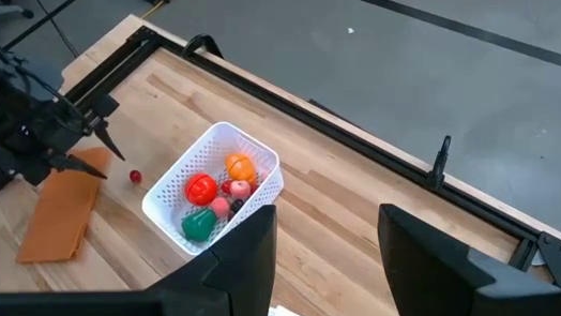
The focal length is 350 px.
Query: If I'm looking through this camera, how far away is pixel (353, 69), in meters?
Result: ~1.859 meters
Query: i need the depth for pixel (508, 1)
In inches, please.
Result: ~74.2 inches
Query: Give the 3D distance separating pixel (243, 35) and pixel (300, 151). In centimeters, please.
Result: ~172.1 centimeters
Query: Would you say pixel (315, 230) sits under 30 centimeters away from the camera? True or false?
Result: False
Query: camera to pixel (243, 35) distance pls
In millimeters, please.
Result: ~2164 millimeters
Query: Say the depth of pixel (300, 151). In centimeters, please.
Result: ~63.3 centimeters
